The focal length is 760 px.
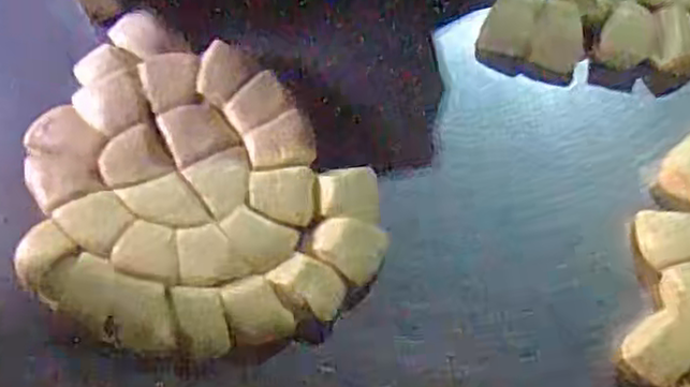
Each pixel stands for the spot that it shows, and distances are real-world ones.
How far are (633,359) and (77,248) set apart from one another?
0.372m

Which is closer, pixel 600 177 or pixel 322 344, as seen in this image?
pixel 322 344

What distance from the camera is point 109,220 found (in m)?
0.501

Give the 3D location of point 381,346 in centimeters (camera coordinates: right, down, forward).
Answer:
(2.3, 10.0, 50.4)

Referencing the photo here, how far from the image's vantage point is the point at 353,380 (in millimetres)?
504

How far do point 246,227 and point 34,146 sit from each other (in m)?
0.162

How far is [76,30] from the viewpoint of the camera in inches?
21.32

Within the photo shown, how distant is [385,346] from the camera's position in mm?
505

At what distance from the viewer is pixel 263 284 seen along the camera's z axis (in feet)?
1.643

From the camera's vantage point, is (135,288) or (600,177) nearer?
(135,288)

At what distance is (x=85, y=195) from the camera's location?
19.94 inches

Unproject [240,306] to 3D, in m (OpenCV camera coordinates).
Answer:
(-0.068, 0.074, 0.499)

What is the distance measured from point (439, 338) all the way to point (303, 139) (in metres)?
0.162

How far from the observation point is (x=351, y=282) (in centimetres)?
50.7

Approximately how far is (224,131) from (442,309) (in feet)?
0.628

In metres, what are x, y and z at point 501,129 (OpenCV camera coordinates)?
(0.115, -0.048, 0.559)

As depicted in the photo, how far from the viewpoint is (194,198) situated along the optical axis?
19.89 inches

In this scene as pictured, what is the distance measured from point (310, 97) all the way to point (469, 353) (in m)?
0.204

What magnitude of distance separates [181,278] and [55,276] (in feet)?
0.272

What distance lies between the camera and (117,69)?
21.02 inches
